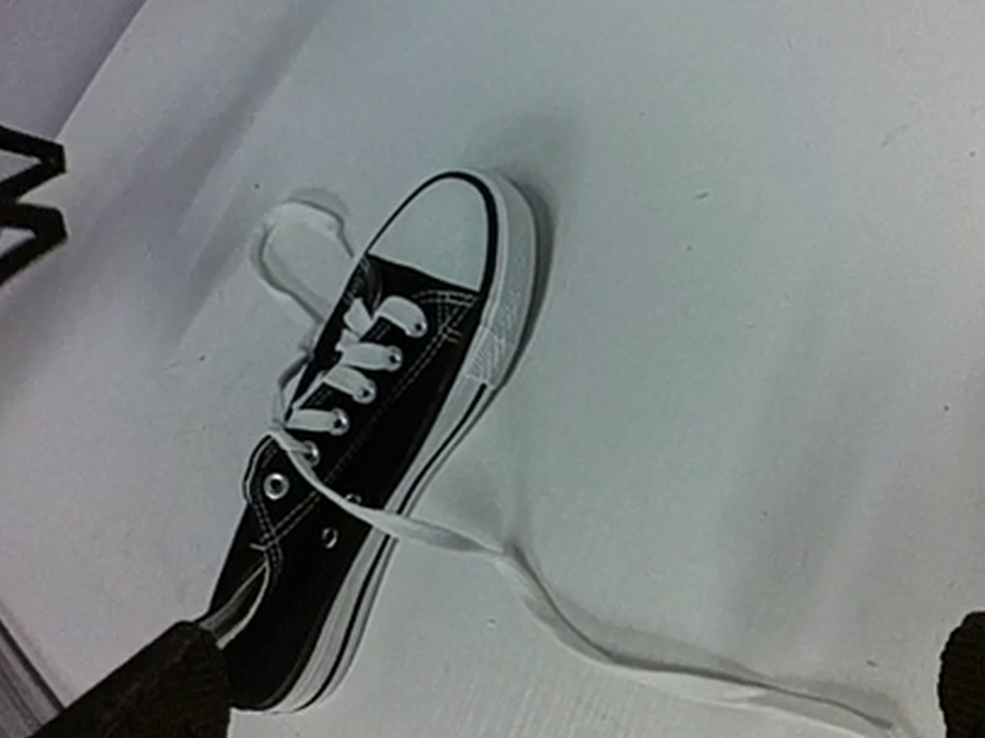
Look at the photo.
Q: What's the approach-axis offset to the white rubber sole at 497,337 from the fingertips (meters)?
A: ~0.218 m
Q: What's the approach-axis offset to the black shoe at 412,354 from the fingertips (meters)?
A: ~0.207 m
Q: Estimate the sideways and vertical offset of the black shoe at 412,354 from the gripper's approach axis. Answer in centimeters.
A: left by 6.9 cm / down by 9.0 cm
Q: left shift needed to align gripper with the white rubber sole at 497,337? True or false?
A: true
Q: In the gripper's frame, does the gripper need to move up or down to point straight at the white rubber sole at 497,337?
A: down
